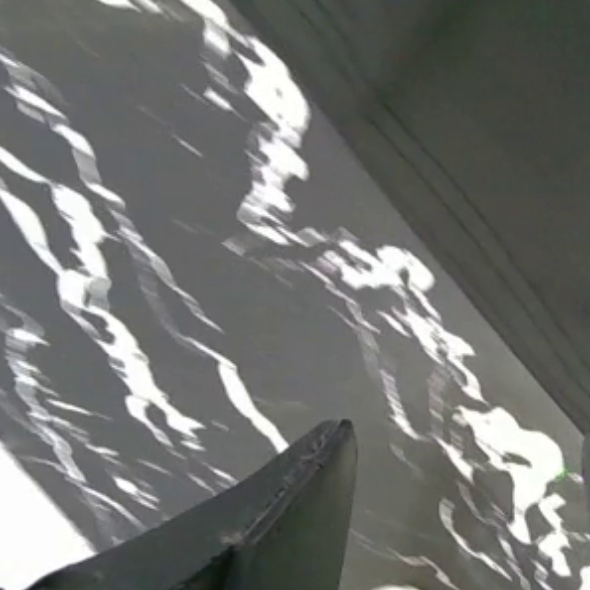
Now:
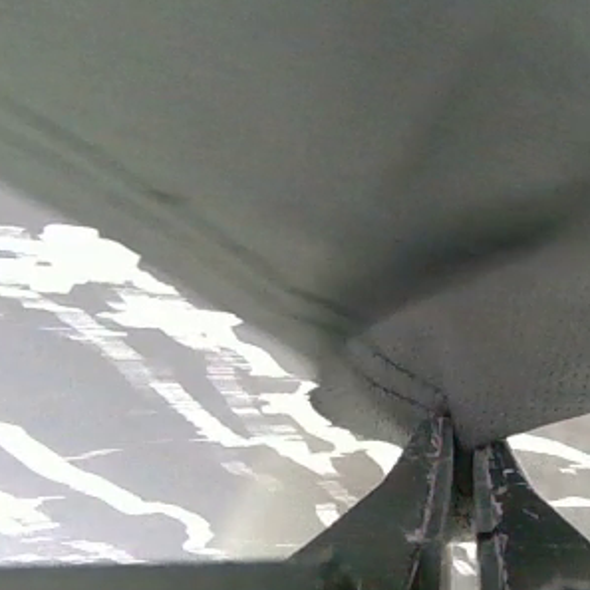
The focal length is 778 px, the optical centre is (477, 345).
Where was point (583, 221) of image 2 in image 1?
out of view
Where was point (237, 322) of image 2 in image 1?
[468, 350]
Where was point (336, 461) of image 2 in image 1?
[475, 471]
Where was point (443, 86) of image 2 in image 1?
out of view
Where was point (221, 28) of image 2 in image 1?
[588, 184]
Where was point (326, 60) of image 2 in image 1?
out of view
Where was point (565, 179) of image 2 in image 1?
out of view
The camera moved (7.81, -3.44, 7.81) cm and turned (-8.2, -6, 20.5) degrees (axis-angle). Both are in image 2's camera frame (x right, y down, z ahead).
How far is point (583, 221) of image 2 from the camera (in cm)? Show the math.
Same point in image 1: out of view, so can't triangulate
Depth ≈ 14.7 cm
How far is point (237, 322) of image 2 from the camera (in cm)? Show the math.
Same point in image 1: (468, 350)
Lens distortion: small
With the camera's turn undone = (468, 350) rotated by (8.2, 6, -20.5) degrees = (531, 228)
Disparity in x = 531 − 237 = 294 px
Pixels from centre = 531 − 477 = 54 px
Depth = (focal length × move right − pixels from centre × move ahead) ÷ disparity = (778 × 7.81 − 54 × 7.81) ÷ 294 = (6076.18 − 421.74) ÷ 294 = 5654.44 ÷ 294 = 19.2 cm
